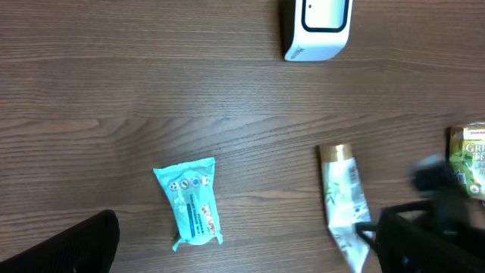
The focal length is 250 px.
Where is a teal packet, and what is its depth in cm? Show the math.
Position in the image: (186, 178)
Endpoints: (183, 163), (200, 244)
Size in pixels = √((200 - 183)² + (244 - 163)²) = 83 px
Physical size ≈ 11.7 cm
Distance = focal length × physical size / size in pixels = 250 × 11.7 / 83 = 35.2 cm
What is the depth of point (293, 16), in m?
0.352
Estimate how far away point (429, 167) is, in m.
0.267
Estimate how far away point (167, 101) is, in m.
0.369
